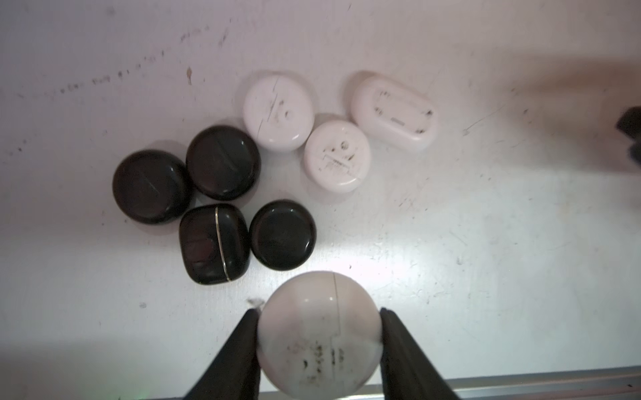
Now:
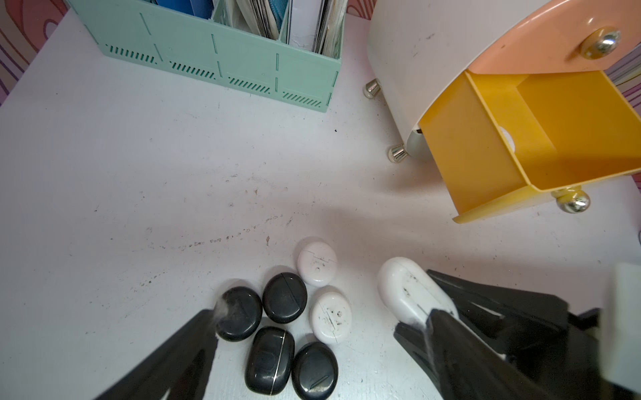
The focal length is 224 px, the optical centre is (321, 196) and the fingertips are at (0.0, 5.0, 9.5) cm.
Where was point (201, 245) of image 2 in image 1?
[80, 89]
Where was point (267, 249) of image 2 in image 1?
[192, 91]
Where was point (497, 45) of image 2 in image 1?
out of view
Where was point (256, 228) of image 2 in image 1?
[165, 54]
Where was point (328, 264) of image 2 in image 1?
[295, 110]
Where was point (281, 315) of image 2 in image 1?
[216, 189]
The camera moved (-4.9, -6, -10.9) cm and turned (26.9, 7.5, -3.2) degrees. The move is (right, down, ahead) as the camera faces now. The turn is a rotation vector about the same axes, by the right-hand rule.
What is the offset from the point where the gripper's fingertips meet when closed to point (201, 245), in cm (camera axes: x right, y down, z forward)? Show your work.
Match in image 1: (80, 89)
Lens distortion: small
Without the rotation = (80, 89) rotated by (-26.9, -7.5, 3.2) degrees = (48, 180)
Disparity in x = 48 - 201 = -153 px
Pixels from centre = 48 - 321 = -273 px
Depth = (focal length × move right - pixels from centre × move ahead) / disparity = (224 × (-4.9) - (-273) × (-10.9)) / (-153) = (-1097.6 - 2975.7) / (-153) = -4073.3 / (-153) = 26.6 cm
Right of the camera ≈ -14.2 cm
Down from the camera ≈ 5.5 cm
From the fingertips = (right, down, depth) - fingertips = (-14.2, 5.5, 26.6) - (0.0, 5.0, 9.5) = (-14.2, 0.5, 17.1) cm
Would the fingertips close on that exact spot? no
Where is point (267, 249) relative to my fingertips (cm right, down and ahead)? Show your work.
Match in image 1: (192, 91)
Lens distortion: small
Without the rotation = (192, 91) rotated by (-26.9, -7.5, 3.2) degrees = (170, 192)
Disparity in x = 170 - 267 = -97 px
Pixels from centre = 170 - 321 = -151 px
Depth = (focal length × move right - pixels from centre × move ahead) / disparity = (224 × (-4.9) - (-151) × (-10.9)) / (-97) = (-1097.6 - 1645.9) / (-97) = -2743.5 / (-97) = 28.3 cm
Right of the camera ≈ -6.8 cm
Down from the camera ≈ 6.3 cm
From the fingertips = (right, down, depth) - fingertips = (-6.8, 6.3, 28.3) - (0.0, 5.0, 9.5) = (-6.8, 1.3, 18.8) cm
Would the fingertips close on that exact spot? no
